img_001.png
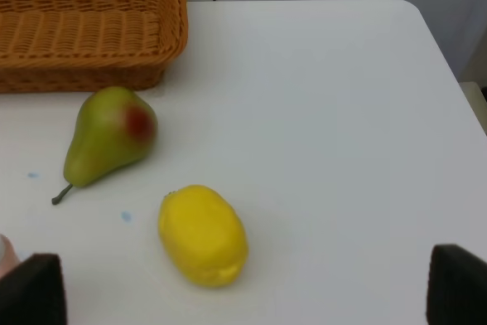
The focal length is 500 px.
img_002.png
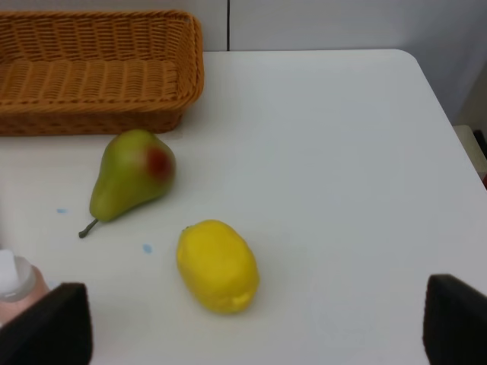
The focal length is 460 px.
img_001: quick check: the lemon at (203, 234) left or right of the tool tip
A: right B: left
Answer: B
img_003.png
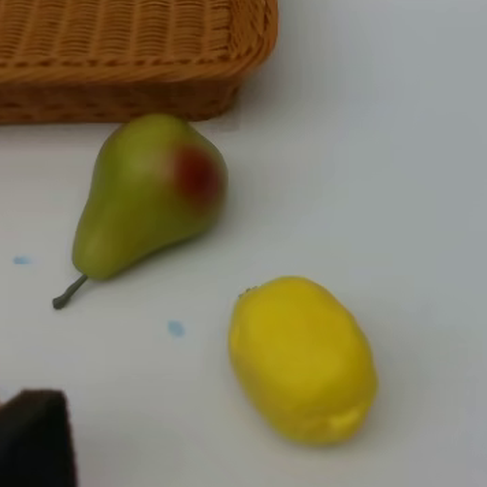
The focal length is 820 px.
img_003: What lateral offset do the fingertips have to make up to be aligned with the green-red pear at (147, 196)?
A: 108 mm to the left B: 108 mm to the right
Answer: A
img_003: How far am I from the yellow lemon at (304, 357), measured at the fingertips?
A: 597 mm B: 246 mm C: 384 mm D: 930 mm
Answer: B
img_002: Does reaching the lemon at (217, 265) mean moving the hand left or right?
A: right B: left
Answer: B
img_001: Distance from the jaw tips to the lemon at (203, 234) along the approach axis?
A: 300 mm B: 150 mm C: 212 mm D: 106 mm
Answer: C
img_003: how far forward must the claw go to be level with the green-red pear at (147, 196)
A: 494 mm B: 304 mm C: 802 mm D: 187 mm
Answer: B
